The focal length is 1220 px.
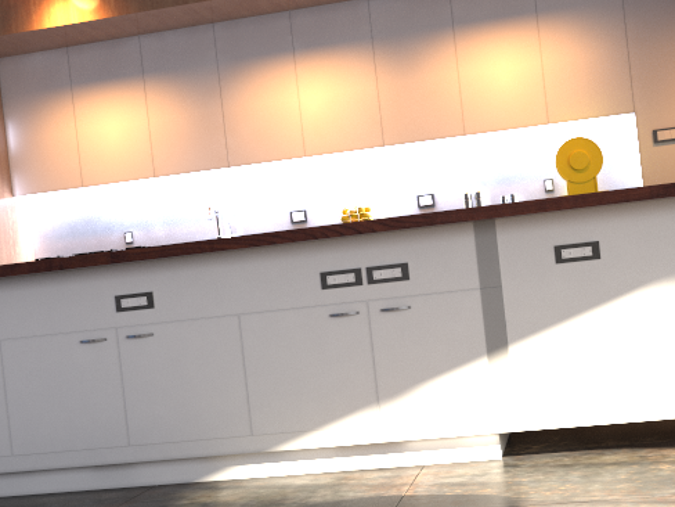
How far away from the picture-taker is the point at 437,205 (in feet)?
24.9

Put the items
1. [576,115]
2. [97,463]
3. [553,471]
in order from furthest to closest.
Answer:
[576,115], [97,463], [553,471]

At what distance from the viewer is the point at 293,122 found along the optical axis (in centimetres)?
752

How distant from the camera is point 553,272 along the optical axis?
4.62 meters

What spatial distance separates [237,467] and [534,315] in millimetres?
1328

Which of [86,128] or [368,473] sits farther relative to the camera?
[86,128]

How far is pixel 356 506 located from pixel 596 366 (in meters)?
1.15

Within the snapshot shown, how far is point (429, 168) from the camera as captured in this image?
7.61 meters

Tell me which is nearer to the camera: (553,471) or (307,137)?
(553,471)

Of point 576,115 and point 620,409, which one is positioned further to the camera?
point 576,115

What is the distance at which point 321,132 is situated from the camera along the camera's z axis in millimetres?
7491

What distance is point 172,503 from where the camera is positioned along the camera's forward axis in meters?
4.44

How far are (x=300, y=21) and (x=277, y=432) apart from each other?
344 centimetres

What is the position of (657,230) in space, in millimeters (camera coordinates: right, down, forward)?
(1169, -81, 4551)

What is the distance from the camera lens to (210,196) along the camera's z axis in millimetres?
7855

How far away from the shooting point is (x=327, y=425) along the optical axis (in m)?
4.76

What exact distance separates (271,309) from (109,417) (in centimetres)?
81

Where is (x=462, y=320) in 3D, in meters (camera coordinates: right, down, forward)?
(0.47, 0.26, 4.67)

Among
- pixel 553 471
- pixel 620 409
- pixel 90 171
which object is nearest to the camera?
pixel 553 471

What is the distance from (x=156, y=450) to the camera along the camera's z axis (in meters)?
4.89

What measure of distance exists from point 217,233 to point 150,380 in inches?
114

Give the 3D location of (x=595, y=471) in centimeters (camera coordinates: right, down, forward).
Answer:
(88, 74, 420)

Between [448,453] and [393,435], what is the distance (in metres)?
0.23
